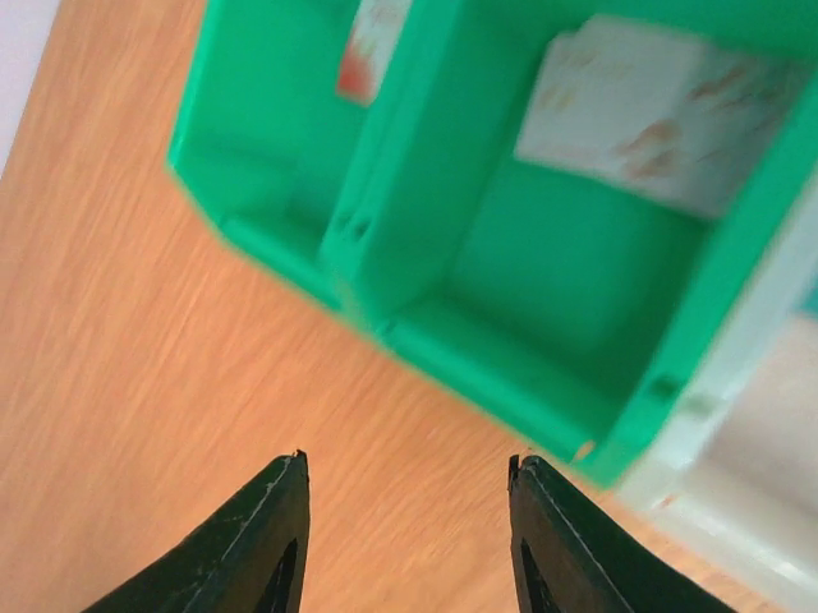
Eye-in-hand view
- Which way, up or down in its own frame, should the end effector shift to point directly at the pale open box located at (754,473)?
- down
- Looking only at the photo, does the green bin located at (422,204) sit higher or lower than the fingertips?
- higher
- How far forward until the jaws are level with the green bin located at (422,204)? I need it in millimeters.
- 125 mm
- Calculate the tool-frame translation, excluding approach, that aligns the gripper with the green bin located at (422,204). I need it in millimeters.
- 5 mm to the right / 20 mm up
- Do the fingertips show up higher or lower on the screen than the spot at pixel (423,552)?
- higher
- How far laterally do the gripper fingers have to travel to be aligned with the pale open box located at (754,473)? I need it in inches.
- 5.2 in to the right
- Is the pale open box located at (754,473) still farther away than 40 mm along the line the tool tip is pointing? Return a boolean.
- true
